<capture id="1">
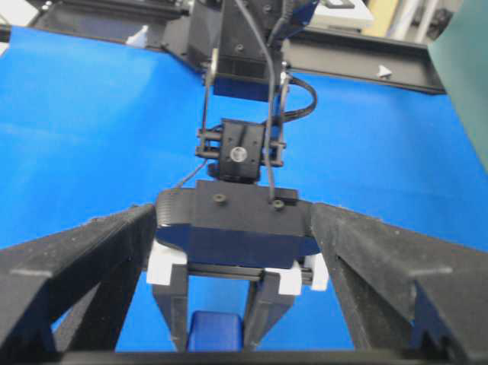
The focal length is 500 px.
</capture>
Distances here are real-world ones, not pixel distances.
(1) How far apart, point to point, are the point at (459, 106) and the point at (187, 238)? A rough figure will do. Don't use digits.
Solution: Sixty-five centimetres.
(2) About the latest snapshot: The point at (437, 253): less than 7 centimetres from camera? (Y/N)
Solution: N.
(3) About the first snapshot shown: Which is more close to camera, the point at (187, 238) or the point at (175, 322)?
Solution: The point at (187, 238).
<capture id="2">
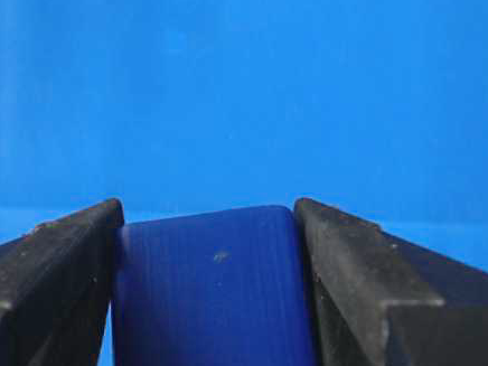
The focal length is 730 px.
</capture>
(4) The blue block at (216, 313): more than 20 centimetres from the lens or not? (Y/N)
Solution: N.
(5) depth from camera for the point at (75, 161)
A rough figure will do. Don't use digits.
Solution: Thirty-six centimetres.
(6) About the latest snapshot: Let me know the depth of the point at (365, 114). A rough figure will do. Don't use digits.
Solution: Thirty-nine centimetres.
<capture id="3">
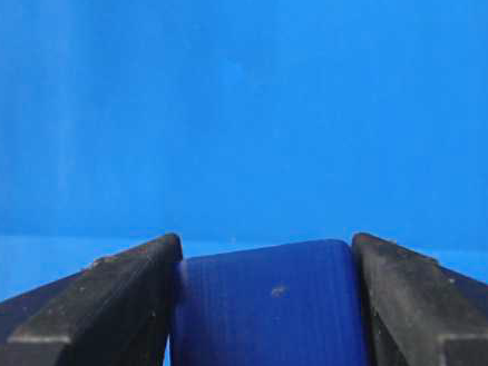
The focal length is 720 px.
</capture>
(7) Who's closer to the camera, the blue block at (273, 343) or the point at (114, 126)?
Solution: The blue block at (273, 343).
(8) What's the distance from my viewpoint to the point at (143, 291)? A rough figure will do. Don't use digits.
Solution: Thirteen centimetres.
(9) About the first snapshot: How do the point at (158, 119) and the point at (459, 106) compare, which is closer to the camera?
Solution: The point at (158, 119).
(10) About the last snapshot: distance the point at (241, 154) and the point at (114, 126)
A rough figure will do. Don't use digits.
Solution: Seven centimetres.
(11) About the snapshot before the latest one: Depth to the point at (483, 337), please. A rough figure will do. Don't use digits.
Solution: Eight centimetres.
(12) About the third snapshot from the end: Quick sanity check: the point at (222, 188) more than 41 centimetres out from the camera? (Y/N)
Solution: N.
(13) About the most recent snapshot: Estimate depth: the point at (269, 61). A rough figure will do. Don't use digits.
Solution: Thirty-nine centimetres.
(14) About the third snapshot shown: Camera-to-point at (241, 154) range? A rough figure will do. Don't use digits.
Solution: Thirty-eight centimetres.
